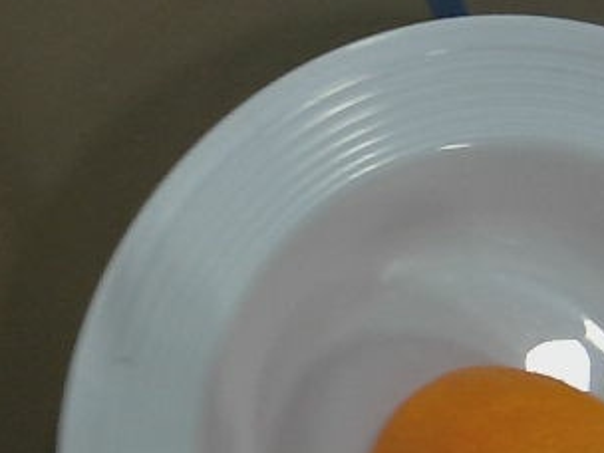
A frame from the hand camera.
1. How far is pixel column 414, row 144 from me, looking through this camera, in cm? Answer in JSON.
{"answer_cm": 21.6}
2. Give me the depth of pixel column 177, row 261. I need it in cm. Answer in JSON.
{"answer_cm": 20.5}
3. Are the camera and pixel column 404, row 428 separated by more than 9 cm? Answer in JSON.
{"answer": true}
4. depth of pixel column 398, row 432
I need it in cm. Answer in JSON.
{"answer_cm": 21.5}
5. How far from the camera would you say pixel column 265, row 4 is, in cm? Answer in JSON.
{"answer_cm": 23.2}
6. Can you measure pixel column 398, row 432 to pixel column 265, row 4, in cm? Answer in JSON.
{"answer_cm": 10.9}
7. Estimate depth: pixel column 545, row 96. I need it in cm. Answer in JSON.
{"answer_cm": 22.2}
8. Are the camera and pixel column 521, row 90 separated by more than 50 cm? Answer in JSON.
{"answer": false}
